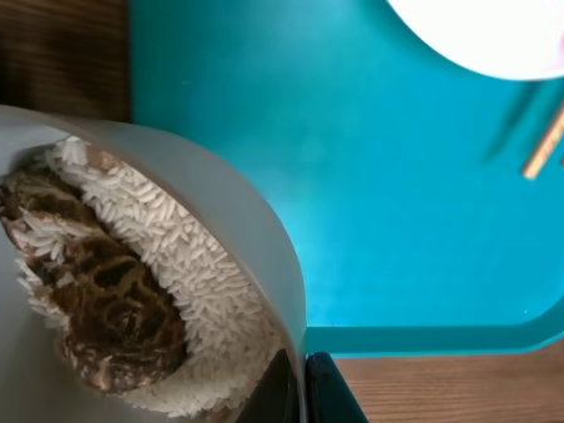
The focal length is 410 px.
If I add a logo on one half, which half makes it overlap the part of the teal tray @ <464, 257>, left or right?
right
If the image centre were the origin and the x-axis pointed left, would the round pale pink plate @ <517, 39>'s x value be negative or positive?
negative
